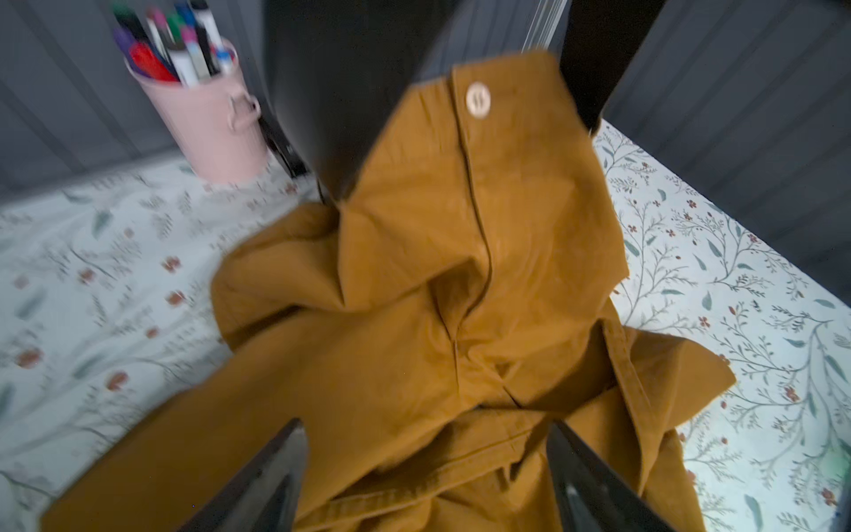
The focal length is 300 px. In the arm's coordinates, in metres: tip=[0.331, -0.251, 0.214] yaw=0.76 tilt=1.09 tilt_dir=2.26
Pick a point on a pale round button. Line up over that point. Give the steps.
Pale round button: pixel (477, 93)
Spot straight below the gripper: (401, 465)
Gap right in the picture ≈ 0.021 m
Gap up in the picture ≈ 0.134 m
Picture right, in the arm's axes = (cos(yaw), sin(yaw)) = (cos(0.76), sin(0.76)) = (0.725, 0.689)
Picture up, in the arm's axes = (-sin(yaw), cos(yaw)) = (-0.689, 0.725)
Move = gap right · picture right + gap up · picture up = 0.021 · (0.725, 0.689) + 0.134 · (-0.689, 0.725) = (-0.077, 0.112) m
Goal = tip + move = (0.331, -0.251) + (-0.077, 0.112) = (0.254, -0.139) m
Length of the move = √((-0.077)² + 0.112²) = 0.136 m
Lined up before the move (within 0.02 m)? 0.136 ≥ 0.02, so no
